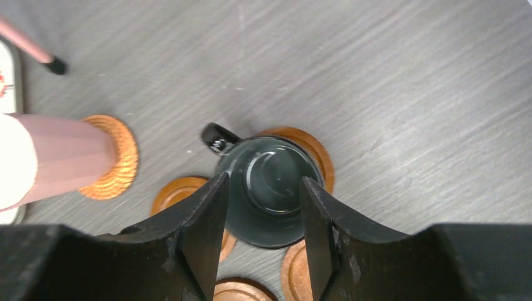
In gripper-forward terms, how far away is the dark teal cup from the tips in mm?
91 millimetres

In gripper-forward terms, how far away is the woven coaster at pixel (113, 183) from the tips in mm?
100 millimetres

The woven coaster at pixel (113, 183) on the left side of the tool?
yes

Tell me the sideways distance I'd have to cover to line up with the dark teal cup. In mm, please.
right 2 millimetres

